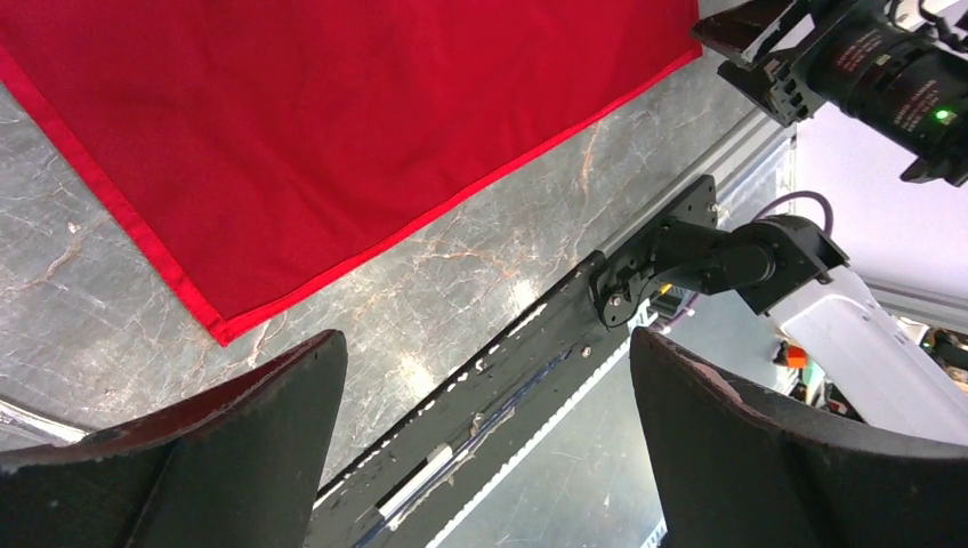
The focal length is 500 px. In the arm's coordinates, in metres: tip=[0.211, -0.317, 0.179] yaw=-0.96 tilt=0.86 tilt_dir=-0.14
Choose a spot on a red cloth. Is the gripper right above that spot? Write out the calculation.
Red cloth: pixel (273, 130)
Where the gripper would land: (301, 241)
Error right in the picture ~ -0.009 m
Error up in the picture ~ 0.060 m
Picture right, in the arm's axes = (cos(yaw), sin(yaw)) = (cos(-0.96), sin(-0.96)) = (0.574, -0.819)
Picture up, in the arm's axes = (-sin(yaw), cos(yaw)) = (0.819, 0.574)
Move = error right * picture right + error up * picture up = -0.009 * (0.574, -0.819) + 0.060 * (0.819, 0.574) = (0.044, 0.042) m
New position = tip + move = (0.211, -0.317) + (0.044, 0.042) = (0.255, -0.275) m
Length of the move = sqrt(0.044**2 + 0.042**2) = 0.061 m
Lined up (within 0.02 m)? 0.061 >= 0.02, so no
